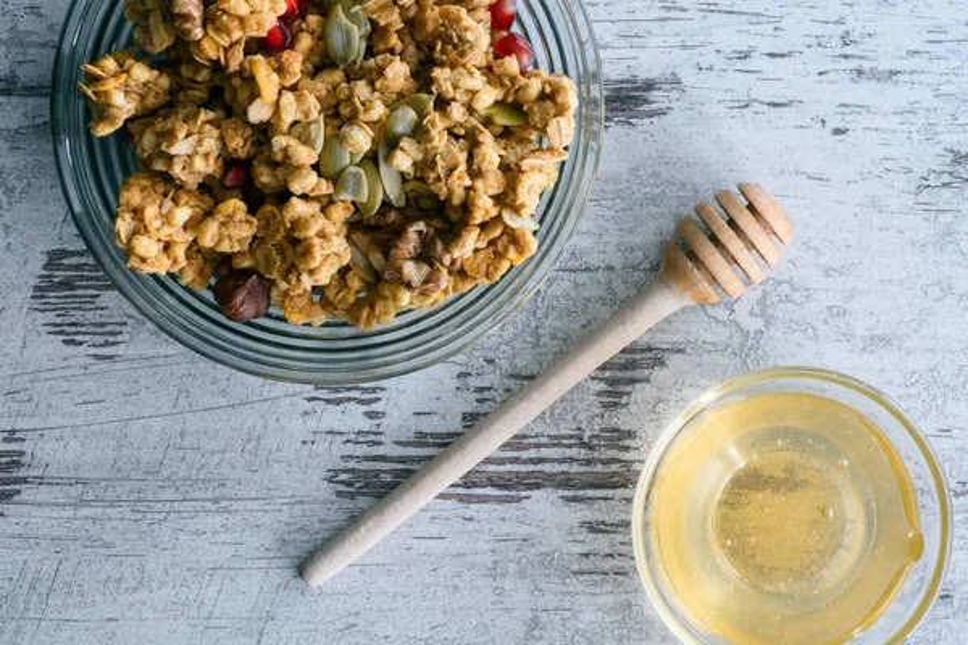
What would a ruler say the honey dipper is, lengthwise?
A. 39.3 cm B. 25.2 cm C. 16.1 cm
C. 16.1 cm
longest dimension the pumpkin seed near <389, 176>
1.6 cm
